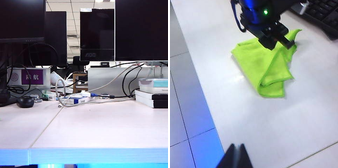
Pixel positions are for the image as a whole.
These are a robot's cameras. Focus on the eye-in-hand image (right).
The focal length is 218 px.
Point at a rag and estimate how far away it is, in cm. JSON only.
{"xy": [266, 67], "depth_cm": 51.5}
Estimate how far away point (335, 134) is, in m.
0.451
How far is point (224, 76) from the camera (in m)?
0.534
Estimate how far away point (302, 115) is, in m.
0.474
